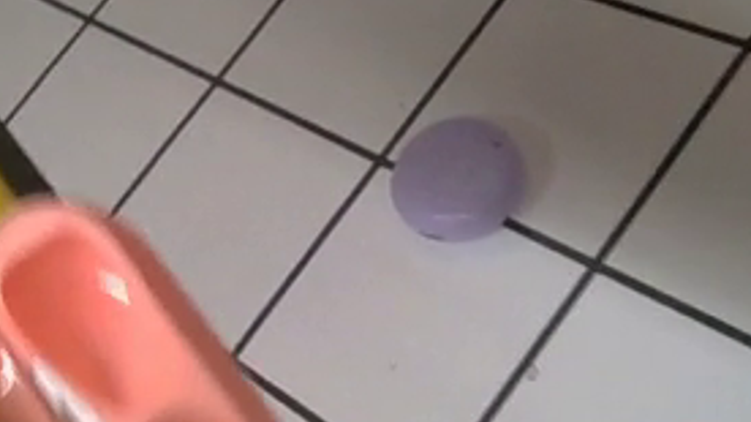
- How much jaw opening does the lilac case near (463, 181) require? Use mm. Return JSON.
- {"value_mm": 51}
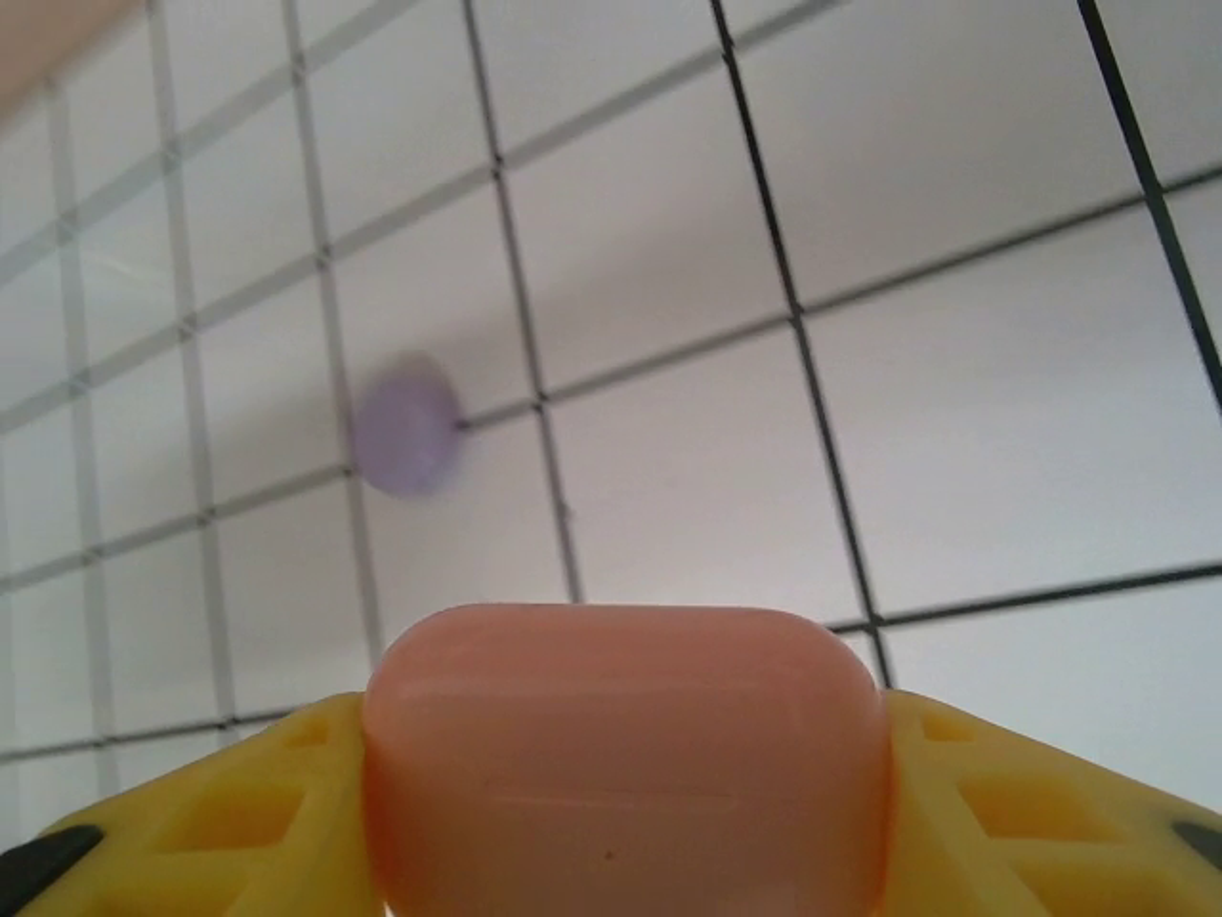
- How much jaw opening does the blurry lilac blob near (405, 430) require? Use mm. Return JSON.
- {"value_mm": 45}
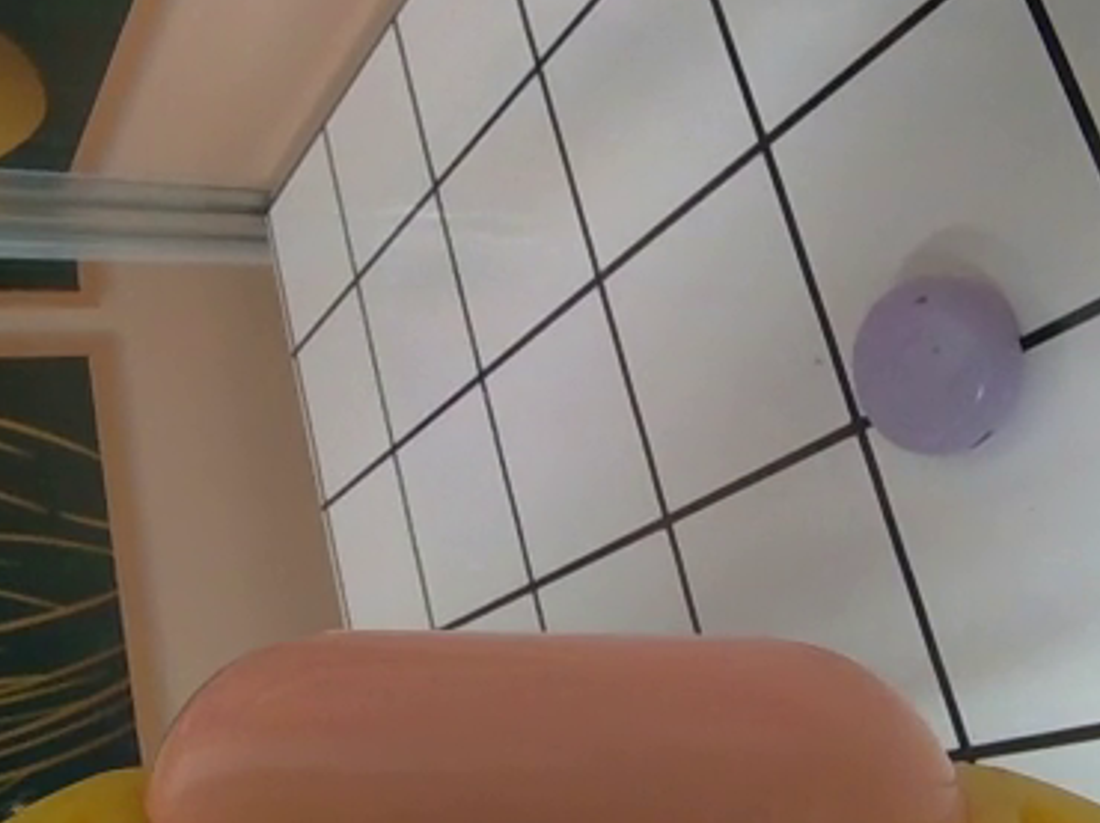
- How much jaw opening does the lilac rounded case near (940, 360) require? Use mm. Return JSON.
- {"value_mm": 47}
